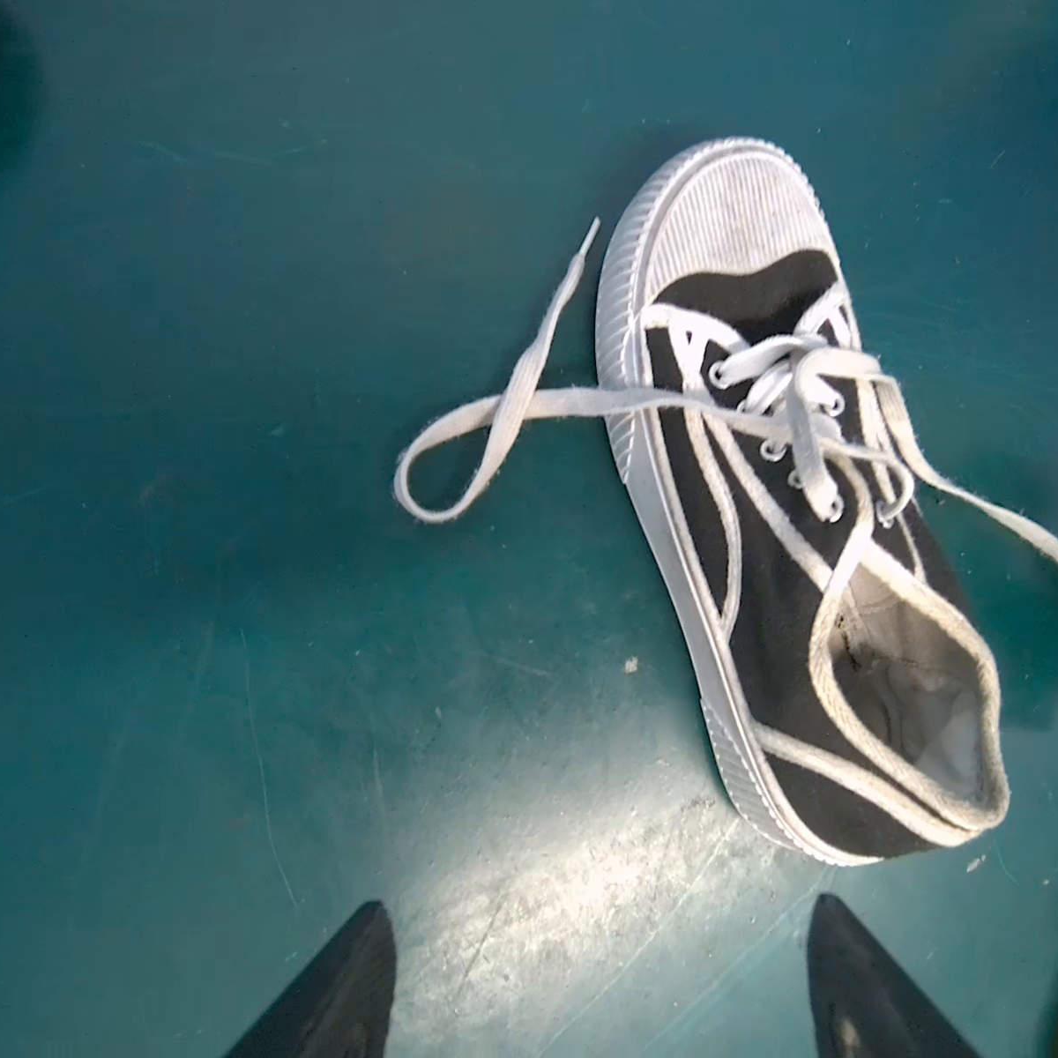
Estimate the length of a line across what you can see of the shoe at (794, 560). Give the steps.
Physical span ≈ 21.9 cm
Opposite edges: (558, 288), (1007, 806)
Span in pixels = √((1007 - 558)² + (806 - 288)²) = 686 px
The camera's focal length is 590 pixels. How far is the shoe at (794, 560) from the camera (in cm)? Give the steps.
Distance from the camera = focal length · physical span / span in pixels = 590 · 21.9 / 686 = 18.8 cm
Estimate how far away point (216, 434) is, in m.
0.196
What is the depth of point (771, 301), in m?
0.204
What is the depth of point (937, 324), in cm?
26.6
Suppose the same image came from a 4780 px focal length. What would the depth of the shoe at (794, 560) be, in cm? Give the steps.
Distance from the camera = focal length · physical span / span in pixels = 4780 · 21.9 / 686 = 152.6 cm
